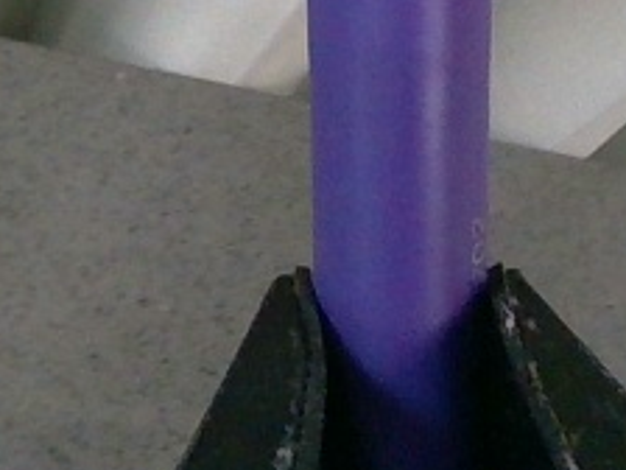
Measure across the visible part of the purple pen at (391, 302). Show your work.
True span ≈ 1.2 cm
Edges: (319, 302), (476, 302)
Span in the image = 476 - 319 = 157 px
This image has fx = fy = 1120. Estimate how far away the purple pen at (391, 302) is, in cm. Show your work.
Distance from the camera = focal length * true span / span in the image = 1120 * 1.2 / 157 = 8.6 cm
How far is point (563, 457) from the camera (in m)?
0.073
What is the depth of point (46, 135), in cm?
40.4
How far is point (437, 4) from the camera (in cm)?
8.6
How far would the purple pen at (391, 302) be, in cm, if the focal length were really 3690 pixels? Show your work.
Distance from the camera = focal length * true span / span in the image = 3690 * 1.2 / 157 = 28.2 cm
